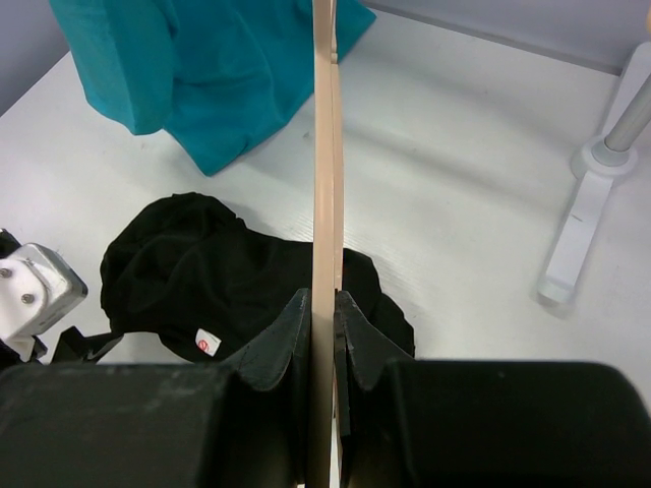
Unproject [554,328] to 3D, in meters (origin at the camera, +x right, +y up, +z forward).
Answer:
(0.232, -0.086, 0.396)

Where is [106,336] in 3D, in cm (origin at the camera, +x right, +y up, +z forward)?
(-19.0, -8.3, 35.1)

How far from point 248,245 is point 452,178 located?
0.254 metres

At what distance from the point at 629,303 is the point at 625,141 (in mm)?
165

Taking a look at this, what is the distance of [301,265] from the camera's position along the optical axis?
0.401m

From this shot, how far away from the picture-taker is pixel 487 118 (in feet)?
1.684

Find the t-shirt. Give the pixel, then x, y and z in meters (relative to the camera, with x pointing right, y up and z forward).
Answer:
[202, 275], at (-0.119, -0.033, 0.401)

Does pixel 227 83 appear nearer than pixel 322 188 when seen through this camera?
No

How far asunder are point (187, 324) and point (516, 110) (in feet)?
1.557

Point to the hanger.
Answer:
(323, 153)

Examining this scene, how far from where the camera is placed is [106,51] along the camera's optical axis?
30.5 cm

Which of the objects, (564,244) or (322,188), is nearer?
(322,188)

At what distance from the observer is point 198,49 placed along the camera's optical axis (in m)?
0.504

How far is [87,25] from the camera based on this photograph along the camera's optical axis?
290 millimetres

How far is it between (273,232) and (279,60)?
0.838 ft

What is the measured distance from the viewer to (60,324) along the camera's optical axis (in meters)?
0.469

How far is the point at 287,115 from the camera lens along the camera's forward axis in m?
0.548

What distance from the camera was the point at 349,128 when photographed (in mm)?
535

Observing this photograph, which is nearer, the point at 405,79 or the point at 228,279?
the point at 228,279
